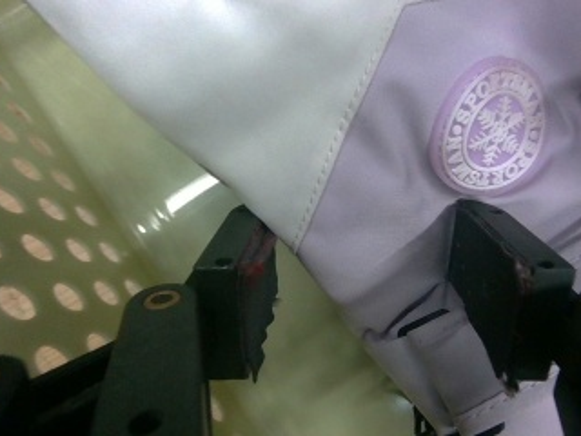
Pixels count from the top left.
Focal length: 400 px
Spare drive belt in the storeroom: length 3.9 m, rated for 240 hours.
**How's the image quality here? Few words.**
Slightly soft and grainy, with some glare

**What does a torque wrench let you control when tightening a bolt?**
It lets you control how much torque is applied to the bolt.

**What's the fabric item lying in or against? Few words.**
A pale green plastic container with holes

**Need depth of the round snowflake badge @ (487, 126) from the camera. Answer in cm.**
7.4cm

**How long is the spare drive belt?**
The spare drive belt is 3.9 m long.

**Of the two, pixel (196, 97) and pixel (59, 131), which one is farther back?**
pixel (59, 131)

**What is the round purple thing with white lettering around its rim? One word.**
Badge

